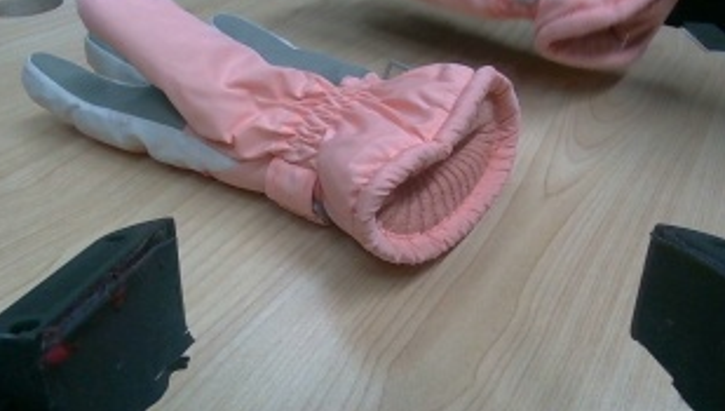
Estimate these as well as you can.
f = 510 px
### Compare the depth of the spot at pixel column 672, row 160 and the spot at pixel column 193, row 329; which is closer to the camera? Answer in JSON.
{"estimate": "spot at pixel column 193, row 329"}

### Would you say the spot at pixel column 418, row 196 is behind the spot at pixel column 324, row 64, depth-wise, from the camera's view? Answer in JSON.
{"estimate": false}

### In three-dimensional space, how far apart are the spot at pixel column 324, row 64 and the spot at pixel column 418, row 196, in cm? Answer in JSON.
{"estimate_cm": 9.7}

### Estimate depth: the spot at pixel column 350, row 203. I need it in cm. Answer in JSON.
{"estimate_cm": 15.6}

